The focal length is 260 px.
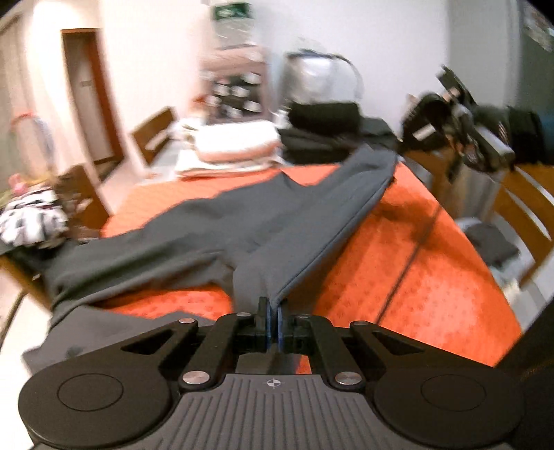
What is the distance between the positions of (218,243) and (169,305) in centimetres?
12.9

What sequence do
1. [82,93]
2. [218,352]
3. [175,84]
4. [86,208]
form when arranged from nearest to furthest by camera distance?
[218,352]
[86,208]
[175,84]
[82,93]

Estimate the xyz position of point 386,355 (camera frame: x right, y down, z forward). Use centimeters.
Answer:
(3.4, 3.5, 6.7)

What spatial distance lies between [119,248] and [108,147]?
12.188 feet

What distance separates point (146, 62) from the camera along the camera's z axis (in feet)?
3.245

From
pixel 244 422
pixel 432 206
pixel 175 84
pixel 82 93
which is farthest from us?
pixel 82 93

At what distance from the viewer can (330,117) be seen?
60.8 cm

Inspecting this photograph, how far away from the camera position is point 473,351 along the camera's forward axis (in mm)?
249

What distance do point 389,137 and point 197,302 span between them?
0.638 metres

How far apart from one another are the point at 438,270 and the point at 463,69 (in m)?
1.308

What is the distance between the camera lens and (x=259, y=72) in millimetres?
893

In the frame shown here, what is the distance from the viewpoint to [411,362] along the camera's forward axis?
0.200ft

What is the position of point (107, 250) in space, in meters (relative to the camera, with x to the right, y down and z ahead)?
(-0.301, 0.020, 0.403)

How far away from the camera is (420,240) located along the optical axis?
424 mm

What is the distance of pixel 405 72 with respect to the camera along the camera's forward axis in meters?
1.035

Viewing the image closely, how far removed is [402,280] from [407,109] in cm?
122.4

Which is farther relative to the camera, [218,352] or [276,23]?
[276,23]

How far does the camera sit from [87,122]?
263.2 cm

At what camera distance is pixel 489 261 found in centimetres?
63.6

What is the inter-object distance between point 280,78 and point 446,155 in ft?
2.816

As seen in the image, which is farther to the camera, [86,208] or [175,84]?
[175,84]

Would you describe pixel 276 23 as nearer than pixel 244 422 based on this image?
No

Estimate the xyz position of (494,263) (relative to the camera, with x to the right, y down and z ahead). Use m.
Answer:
(0.759, 0.084, 0.638)
